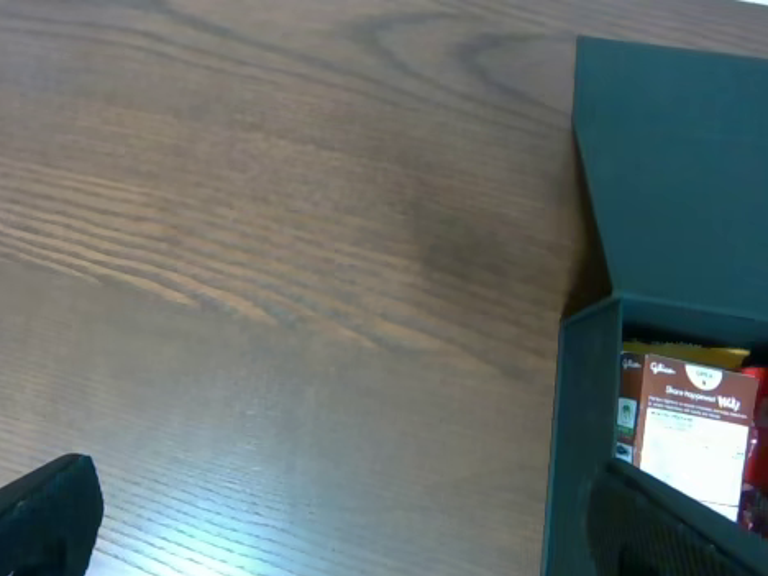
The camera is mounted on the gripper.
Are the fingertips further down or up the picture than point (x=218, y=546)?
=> up
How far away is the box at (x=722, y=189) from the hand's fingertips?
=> 39.0 cm
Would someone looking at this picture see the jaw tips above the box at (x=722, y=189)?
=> no
